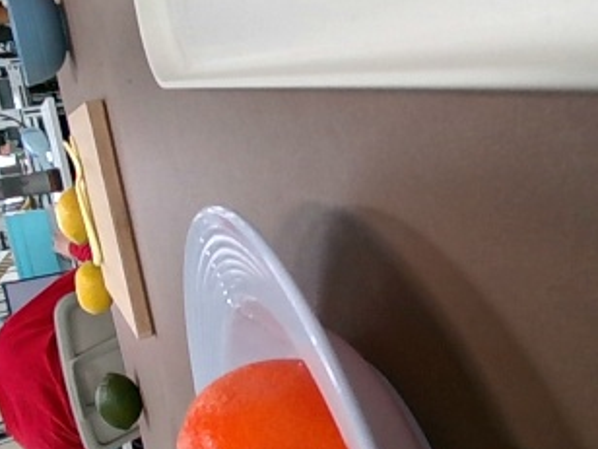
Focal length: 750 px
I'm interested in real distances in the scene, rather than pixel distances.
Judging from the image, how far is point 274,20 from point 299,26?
2.0 cm
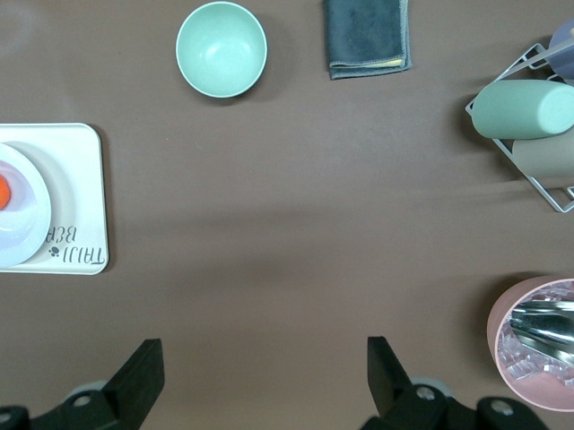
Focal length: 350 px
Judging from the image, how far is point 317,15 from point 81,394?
57.5 cm
